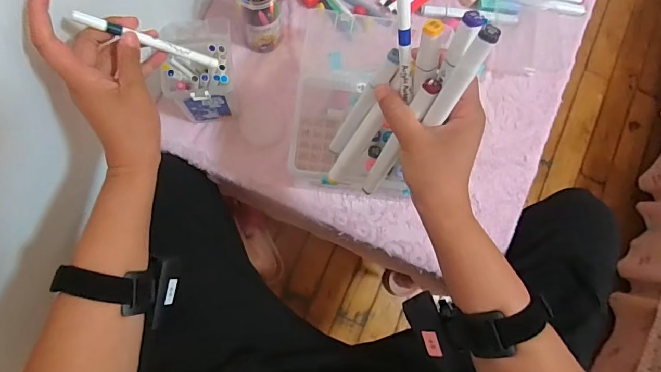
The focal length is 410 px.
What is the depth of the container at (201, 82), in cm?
55.0
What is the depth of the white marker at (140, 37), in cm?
38.4
